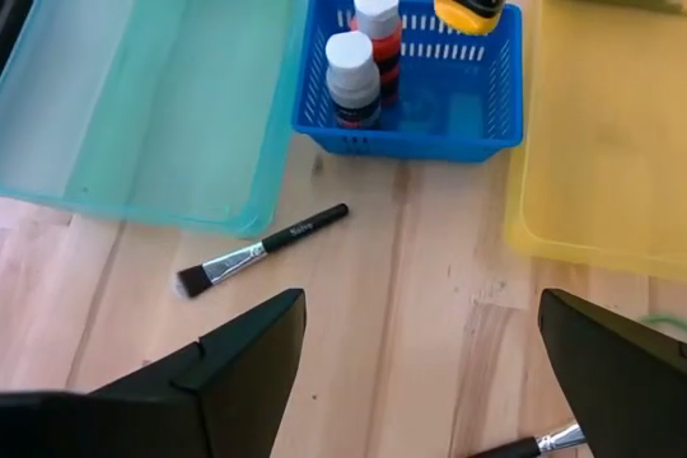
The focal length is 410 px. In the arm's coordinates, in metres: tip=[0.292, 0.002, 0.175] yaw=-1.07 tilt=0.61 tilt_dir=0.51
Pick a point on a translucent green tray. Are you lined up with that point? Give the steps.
Translucent green tray: at (134, 131)
Where the gripper would land, going straight down: (404, 328)
Gap right in the picture ~ -0.218 m
Gap up in the picture ~ 0.156 m
Picture right, in the arm's axes = (cos(yaw), sin(yaw)) = (cos(-1.07), sin(-1.07)) = (0.480, -0.877)
Picture up, in the arm's axes = (-sin(yaw), cos(yaw)) = (0.877, 0.480)
Move = gap right * picture right + gap up * picture up = -0.218 * (0.480, -0.877) + 0.156 * (0.877, 0.480) = (0.032, 0.266) m
New position = tip + move = (0.292, 0.002) + (0.032, 0.266) = (0.324, 0.268) m
Distance to move = sqrt(0.032**2 + 0.266**2) = 0.268 m
Lined up (within 0.02 m)? 0.268 >= 0.02, so no
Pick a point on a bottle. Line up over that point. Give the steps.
Bottle: at (354, 87)
Where the gripper would land, going straight down: (404, 328)
Gap right in the picture ~ -0.031 m
Gap up in the picture ~ 0.139 m
Picture right, in the arm's axes = (cos(yaw), sin(yaw)) = (cos(-1.07), sin(-1.07)) = (0.480, -0.877)
Picture up, in the arm's axes = (-sin(yaw), cos(yaw)) = (0.877, 0.480)
Move = gap right * picture right + gap up * picture up = -0.031 * (0.480, -0.877) + 0.139 * (0.877, 0.480) = (0.107, 0.094) m
New position = tip + move = (0.292, 0.002) + (0.107, 0.094) = (0.399, 0.096) m
Distance to move = sqrt(0.107**2 + 0.094**2) = 0.142 m
Lined up already (within 0.02 m)? 0.142 >= 0.02, so no
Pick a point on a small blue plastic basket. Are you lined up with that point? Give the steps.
Small blue plastic basket: at (453, 121)
Where the gripper would land, going straight down: (404, 328)
Gap right in the picture ~ 0.041 m
Gap up in the picture ~ 0.163 m
Picture right, in the arm's axes = (cos(yaw), sin(yaw)) = (cos(-1.07), sin(-1.07)) = (0.480, -0.877)
Picture up, in the arm's axes = (-sin(yaw), cos(yaw)) = (0.877, 0.480)
Move = gap right * picture right + gap up * picture up = 0.041 * (0.480, -0.877) + 0.163 * (0.877, 0.480) = (0.163, 0.042) m
New position = tip + move = (0.292, 0.002) + (0.163, 0.042) = (0.455, 0.044) m
Distance to move = sqrt(0.163**2 + 0.042**2) = 0.168 m
Lined up (within 0.02 m)? 0.168 >= 0.02, so no
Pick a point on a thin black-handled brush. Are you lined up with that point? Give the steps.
Thin black-handled brush: at (196, 279)
Where the gripper would land, going straight down: (404, 328)
Gap right in the picture ~ -0.150 m
Gap up in the picture ~ 0.035 m
Picture right, in the arm's axes = (cos(yaw), sin(yaw)) = (cos(-1.07), sin(-1.07)) = (0.480, -0.877)
Picture up, in the arm's axes = (-sin(yaw), cos(yaw)) = (0.877, 0.480)
Move = gap right * picture right + gap up * picture up = -0.150 * (0.480, -0.877) + 0.035 * (0.877, 0.480) = (-0.041, 0.148) m
New position = tip + move = (0.292, 0.002) + (-0.041, 0.148) = (0.251, 0.150) m
Distance to move = sqrt((-0.041)**2 + 0.148**2) = 0.154 m
Lined up (within 0.02 m)? 0.154 >= 0.02, so no
